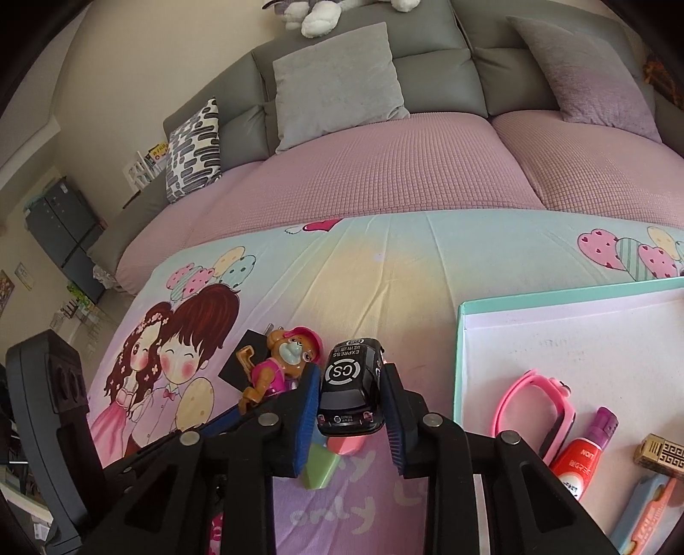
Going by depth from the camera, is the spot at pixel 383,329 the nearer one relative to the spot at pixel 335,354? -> No
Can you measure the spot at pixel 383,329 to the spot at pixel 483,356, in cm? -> 7.8 cm
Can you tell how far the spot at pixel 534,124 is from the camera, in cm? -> 37.8 cm
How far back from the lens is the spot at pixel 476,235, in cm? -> 22.5 cm
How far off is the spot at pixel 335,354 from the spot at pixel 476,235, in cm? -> 18.4 cm
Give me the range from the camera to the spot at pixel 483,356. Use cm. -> 15.6 cm
